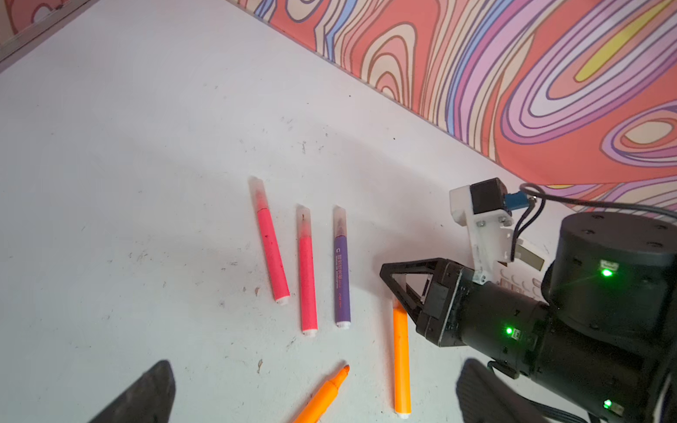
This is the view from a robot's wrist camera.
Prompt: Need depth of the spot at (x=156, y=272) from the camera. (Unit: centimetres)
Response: 25.2cm

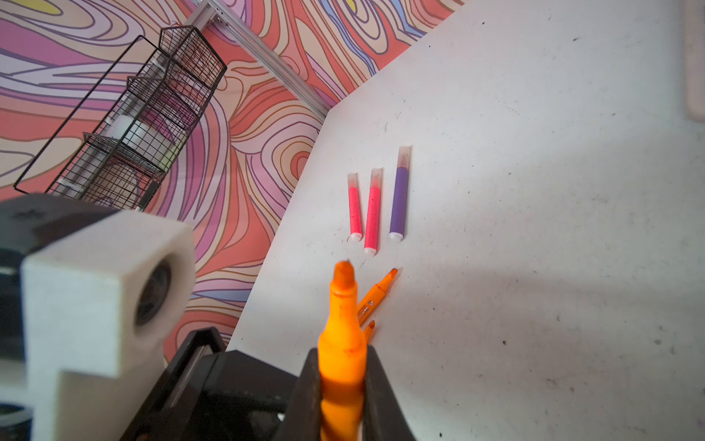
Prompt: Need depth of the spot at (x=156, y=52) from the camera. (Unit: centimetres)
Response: 53.1cm

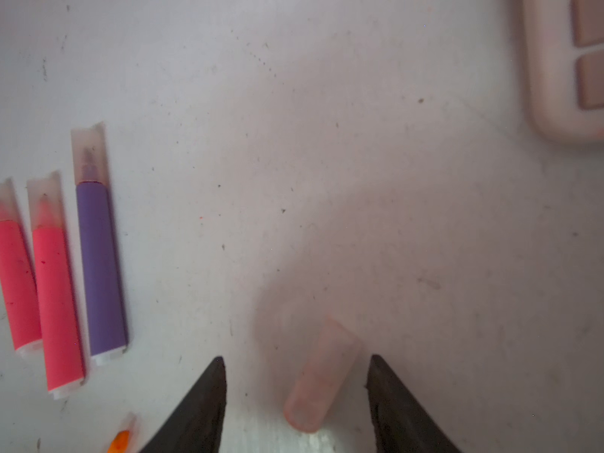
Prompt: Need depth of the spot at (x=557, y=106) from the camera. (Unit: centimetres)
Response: 7.9cm

